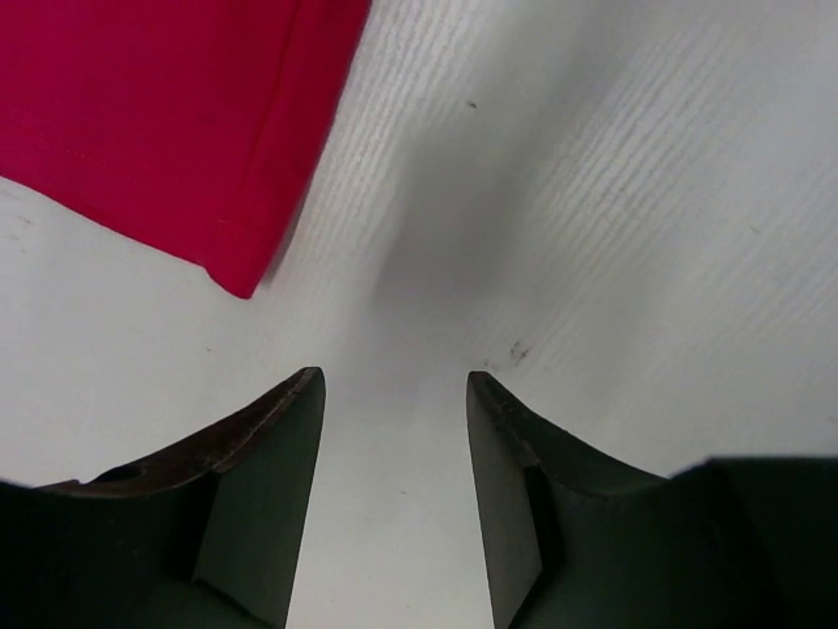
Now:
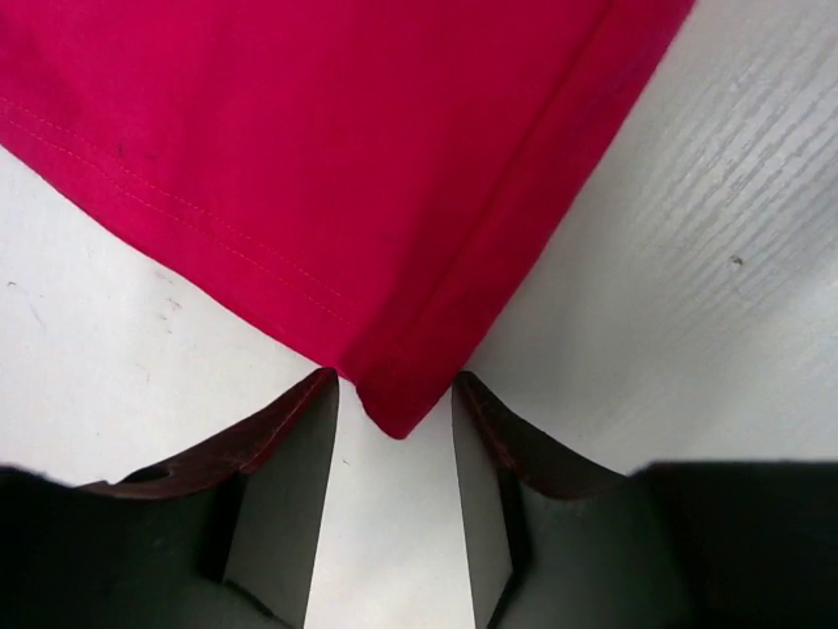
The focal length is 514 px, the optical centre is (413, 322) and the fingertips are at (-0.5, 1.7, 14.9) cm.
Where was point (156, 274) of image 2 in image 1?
[3, 193]
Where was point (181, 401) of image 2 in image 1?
[47, 322]
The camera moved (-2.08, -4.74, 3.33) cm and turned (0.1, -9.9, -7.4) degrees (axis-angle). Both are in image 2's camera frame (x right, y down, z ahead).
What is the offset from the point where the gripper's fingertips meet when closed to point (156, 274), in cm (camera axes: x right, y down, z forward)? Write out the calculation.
Match in image 1: (3, 193)
Lens distortion: small
Without the rotation = (3, 193) rotated by (-0.1, 9.9, 7.4) degrees = (149, 167)
Shift in y = 167 − 274 = -107 px
Pixels from centre = 167 − 322 = -155 px
Depth = (focal length × move down − pixels from centre × move ahead) ÷ shift = (514 × (-4.74) − (-155) × 3.33) ÷ (-107) = (-2436.36 − (-516.15)) ÷ (-107) = -1920.21 ÷ (-107) = 17.9 cm
Right of the camera ≈ -9.1 cm
Down from the camera ≈ -1.7 cm
Offset = (right, down, depth) − fingertips = (-9.1, -1.7, 17.9) − (-0.5, 1.7, 14.9) = (-8.6, -3.4, 3.0) cm
Between the fingers? no
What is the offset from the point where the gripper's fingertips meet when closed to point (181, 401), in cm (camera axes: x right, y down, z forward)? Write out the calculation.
Match in image 1: (47, 322)
Lens distortion: small
Without the rotation = (47, 322) rotated by (-0.1, 9.9, 7.4) degrees = (170, 286)
Shift in y = 286 − 401 = -115 px
Pixels from centre = 286 − 322 = -36 px
Depth = (focal length × move down − pixels from centre × move ahead) ÷ shift = (514 × (-4.74) − (-36) × 3.33) ÷ (-115) = (-2436.36 − (-119.88)) ÷ (-115) = -2316.48 ÷ (-115) = 20.1 cm
Right of the camera = (x − centre x) × depth ÷ focal length = (181 − 413) × 20.1 ÷ 514 = -9.1 cm
Down from the camera = (y − centre y) × depth ÷ focal length = (401 − 322) × 20.1 ÷ 514 = 3.1 cm
Offset = (right, down, depth) − fingertips = (-9.1, 3.1, 20.1) − (-0.5, 1.7, 14.9) = (-8.6, 1.4, 5.2) cm
Between the fingers? no
